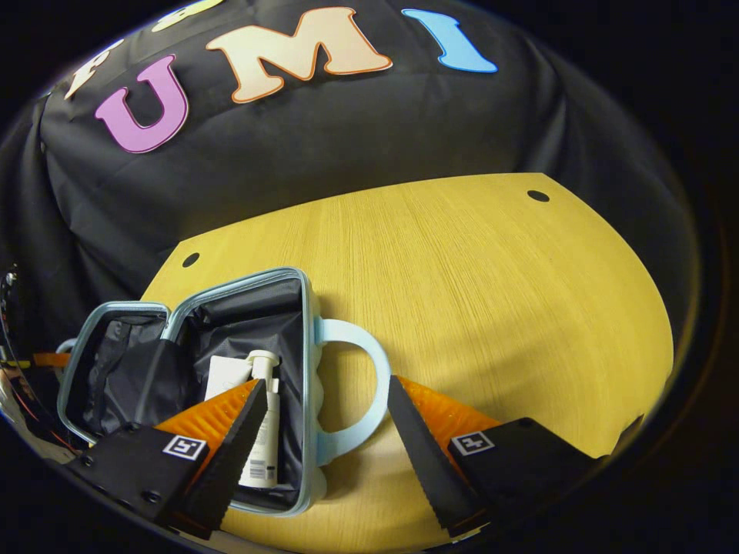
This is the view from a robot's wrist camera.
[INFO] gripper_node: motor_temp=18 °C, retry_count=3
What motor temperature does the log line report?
The log line reports a motor temperature of 18 °C.

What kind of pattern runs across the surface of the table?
Wood grain

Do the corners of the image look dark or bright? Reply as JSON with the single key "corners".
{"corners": "dark"}

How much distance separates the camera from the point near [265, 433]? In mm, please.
Its depth is about 175mm.

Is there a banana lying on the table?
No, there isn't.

